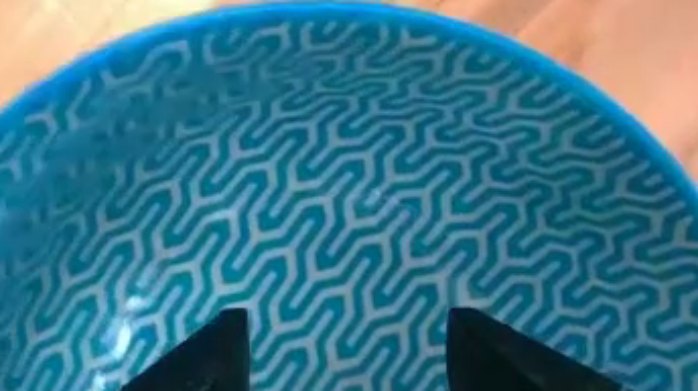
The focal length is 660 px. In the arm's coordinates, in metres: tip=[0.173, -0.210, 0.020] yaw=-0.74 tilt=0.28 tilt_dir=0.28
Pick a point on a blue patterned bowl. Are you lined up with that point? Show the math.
Blue patterned bowl: at (305, 240)
Spot straight below the gripper: (311, 294)
Gap right in the picture ~ -0.002 m
Gap up in the picture ~ 0.012 m
Picture right, in the arm's axes = (cos(yaw), sin(yaw)) = (cos(-0.74), sin(-0.74)) = (0.738, -0.674)
Picture up, in the arm's axes = (-sin(yaw), cos(yaw)) = (0.674, 0.738)
Move = gap right * picture right + gap up * picture up = -0.002 * (0.738, -0.674) + 0.012 * (0.674, 0.738) = (0.007, 0.010) m
New position = tip + move = (0.173, -0.210) + (0.007, 0.010) = (0.180, -0.200) m
Distance to move = sqrt(0.007**2 + 0.010**2) = 0.012 m
Lined up (within 0.02 m)? 0.012 < 0.02, so yes
